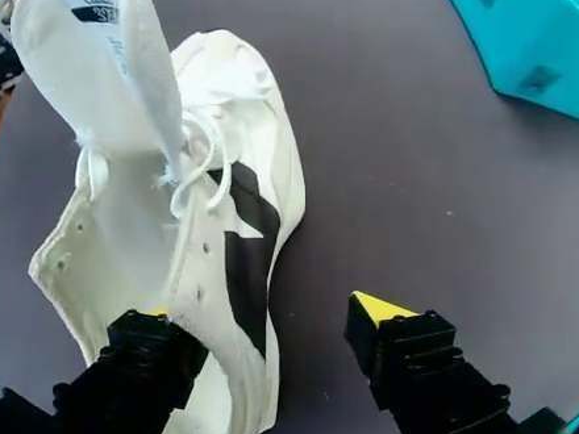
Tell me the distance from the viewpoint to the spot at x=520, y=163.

Roughly 7.4 inches.

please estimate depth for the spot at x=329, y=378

Roughly 6.5 inches.

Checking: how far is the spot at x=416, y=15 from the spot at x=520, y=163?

Roughly 7.6 inches.

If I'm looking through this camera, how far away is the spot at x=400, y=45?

Roughly 8.4 inches.

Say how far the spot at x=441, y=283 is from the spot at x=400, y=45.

Roughly 8.5 inches.

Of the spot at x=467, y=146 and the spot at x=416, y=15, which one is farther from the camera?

The spot at x=416, y=15.

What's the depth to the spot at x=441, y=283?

Roughly 6.9 inches.

